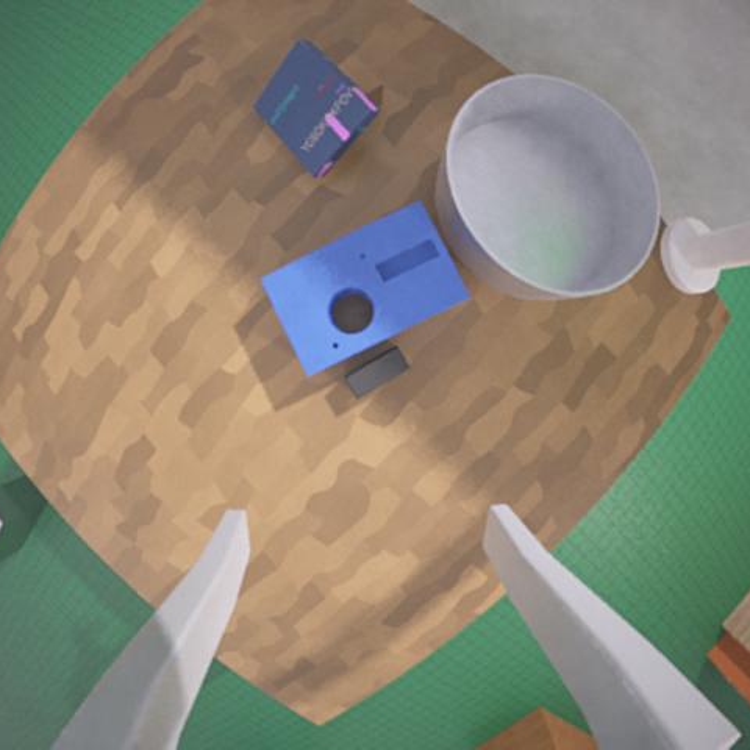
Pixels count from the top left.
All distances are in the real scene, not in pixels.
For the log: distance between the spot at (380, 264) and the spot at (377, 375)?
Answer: 4.0 inches
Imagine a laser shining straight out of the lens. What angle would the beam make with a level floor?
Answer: 85 degrees
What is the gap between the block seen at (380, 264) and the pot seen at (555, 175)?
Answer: 0.6 inches
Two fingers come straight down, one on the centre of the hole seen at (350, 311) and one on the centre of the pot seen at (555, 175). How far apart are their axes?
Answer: 8.7 inches
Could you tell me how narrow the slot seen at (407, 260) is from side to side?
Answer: 0.7 inches
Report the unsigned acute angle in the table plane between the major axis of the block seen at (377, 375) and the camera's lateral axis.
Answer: 31 degrees
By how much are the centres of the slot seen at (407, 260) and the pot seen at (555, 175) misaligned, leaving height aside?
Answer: 6.2 inches
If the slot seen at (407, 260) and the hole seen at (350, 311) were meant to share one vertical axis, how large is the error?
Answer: 2.6 inches
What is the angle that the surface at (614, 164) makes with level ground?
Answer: 88 degrees
